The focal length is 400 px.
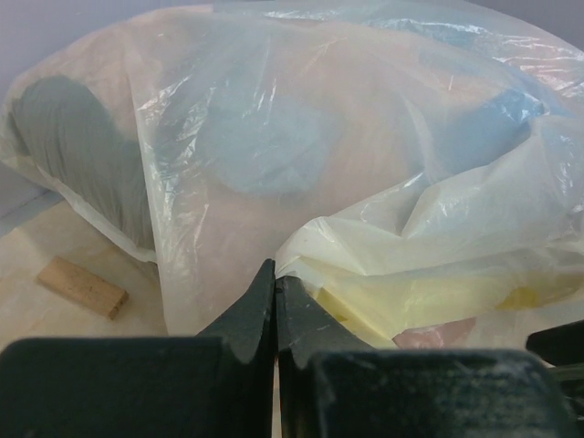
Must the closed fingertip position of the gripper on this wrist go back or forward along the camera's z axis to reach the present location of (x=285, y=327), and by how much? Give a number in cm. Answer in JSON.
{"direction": "back", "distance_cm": 6.4}

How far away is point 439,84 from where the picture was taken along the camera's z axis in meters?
0.244

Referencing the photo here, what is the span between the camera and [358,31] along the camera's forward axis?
0.278m

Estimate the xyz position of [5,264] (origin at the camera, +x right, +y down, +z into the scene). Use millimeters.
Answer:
(-264, 42, 351)

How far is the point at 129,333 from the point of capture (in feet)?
1.093

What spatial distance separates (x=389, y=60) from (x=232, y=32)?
0.110 metres

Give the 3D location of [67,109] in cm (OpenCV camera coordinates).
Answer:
(-14.6, -7.1, 24.9)

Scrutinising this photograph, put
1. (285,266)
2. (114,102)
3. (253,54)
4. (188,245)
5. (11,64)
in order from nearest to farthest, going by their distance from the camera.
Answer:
1. (285,266)
2. (188,245)
3. (114,102)
4. (253,54)
5. (11,64)

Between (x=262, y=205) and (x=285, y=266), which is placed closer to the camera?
(x=285, y=266)

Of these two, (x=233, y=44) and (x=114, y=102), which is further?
(x=233, y=44)

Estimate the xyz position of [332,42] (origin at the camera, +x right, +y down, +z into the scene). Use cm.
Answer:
(2.8, -12.1, 27.1)

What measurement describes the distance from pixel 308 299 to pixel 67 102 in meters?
0.230

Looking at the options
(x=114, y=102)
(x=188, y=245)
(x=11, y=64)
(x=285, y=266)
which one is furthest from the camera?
(x=11, y=64)

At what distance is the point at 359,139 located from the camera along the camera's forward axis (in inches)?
9.00

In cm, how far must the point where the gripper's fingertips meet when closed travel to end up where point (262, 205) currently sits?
7.7

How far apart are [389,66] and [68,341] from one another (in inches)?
10.32

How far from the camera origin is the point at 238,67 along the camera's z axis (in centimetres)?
25.8

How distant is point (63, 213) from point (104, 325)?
13.3 centimetres

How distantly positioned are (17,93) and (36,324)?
0.619 feet

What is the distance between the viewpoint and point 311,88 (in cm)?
25.1

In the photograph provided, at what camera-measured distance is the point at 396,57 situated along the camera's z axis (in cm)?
26.1

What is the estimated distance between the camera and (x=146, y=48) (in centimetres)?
26.0

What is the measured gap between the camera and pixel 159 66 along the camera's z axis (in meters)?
0.253

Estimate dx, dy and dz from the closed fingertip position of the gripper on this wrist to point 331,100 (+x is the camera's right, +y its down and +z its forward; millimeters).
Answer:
(30, -92, 96)

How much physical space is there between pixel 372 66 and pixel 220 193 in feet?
0.429

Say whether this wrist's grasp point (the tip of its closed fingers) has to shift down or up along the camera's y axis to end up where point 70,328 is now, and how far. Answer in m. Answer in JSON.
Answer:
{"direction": "down", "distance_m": 0.074}

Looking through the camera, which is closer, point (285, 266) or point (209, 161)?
point (285, 266)
